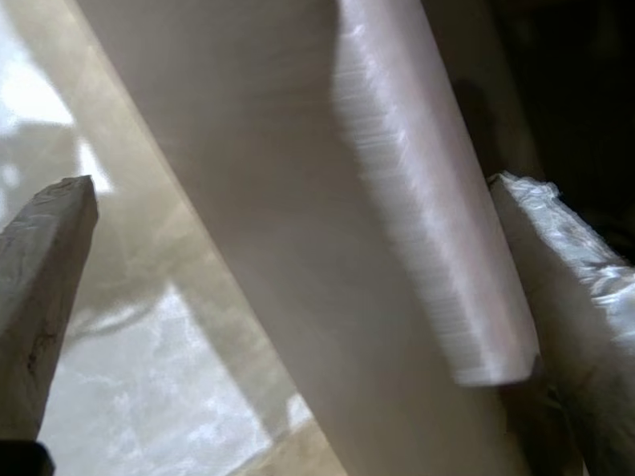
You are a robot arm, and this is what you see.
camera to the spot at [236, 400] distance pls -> about 57.8 centimeters
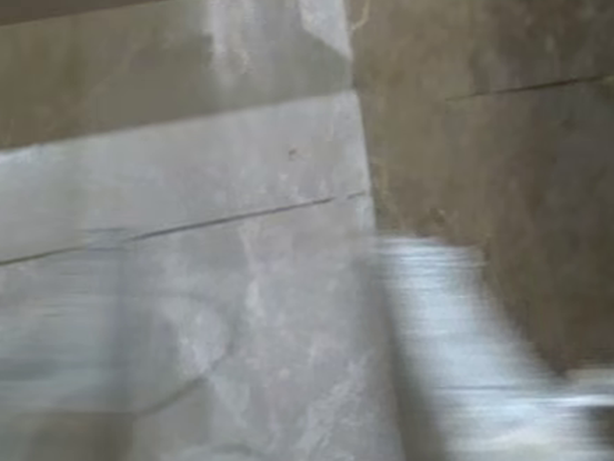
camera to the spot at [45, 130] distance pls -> about 74.2 centimeters
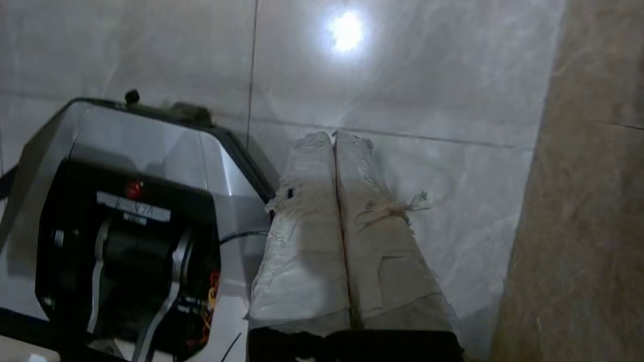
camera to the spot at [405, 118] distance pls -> about 77.6 centimeters
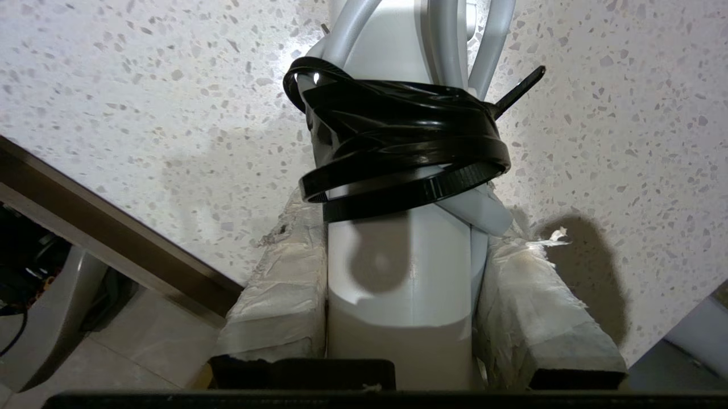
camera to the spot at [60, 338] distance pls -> about 83.5 centimeters
